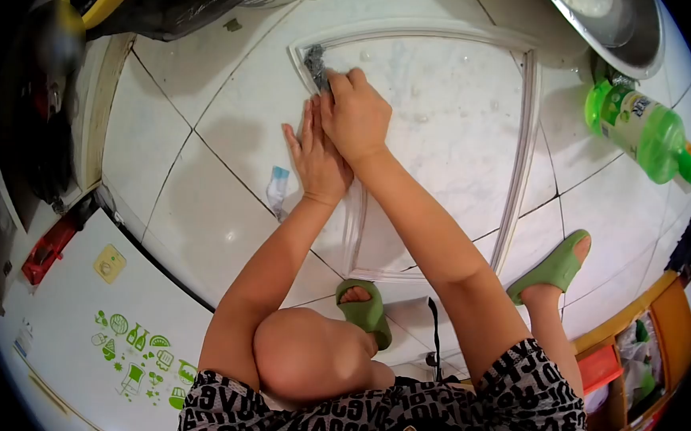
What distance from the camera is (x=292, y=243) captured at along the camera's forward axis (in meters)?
0.350

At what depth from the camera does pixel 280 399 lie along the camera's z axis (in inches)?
8.27

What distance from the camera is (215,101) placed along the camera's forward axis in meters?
0.347

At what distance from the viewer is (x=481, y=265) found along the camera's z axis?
10.04 inches

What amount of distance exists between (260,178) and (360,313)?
0.373 metres

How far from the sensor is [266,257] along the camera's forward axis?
332mm

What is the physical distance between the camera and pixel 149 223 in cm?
59.8

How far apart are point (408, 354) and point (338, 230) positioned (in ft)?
2.072

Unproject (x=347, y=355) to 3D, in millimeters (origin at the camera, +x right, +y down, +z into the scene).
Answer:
(2, 164, 253)

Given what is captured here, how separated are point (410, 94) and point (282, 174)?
0.250 metres

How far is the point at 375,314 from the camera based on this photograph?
55.1 cm

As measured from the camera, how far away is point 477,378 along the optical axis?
0.596 feet

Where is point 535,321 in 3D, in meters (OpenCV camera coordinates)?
(0.411, 0.234, 0.376)

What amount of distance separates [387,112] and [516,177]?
246mm

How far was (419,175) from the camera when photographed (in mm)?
375

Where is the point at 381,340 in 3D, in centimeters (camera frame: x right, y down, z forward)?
(9.3, 32.7, 57.9)

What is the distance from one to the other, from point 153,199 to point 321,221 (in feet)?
1.725
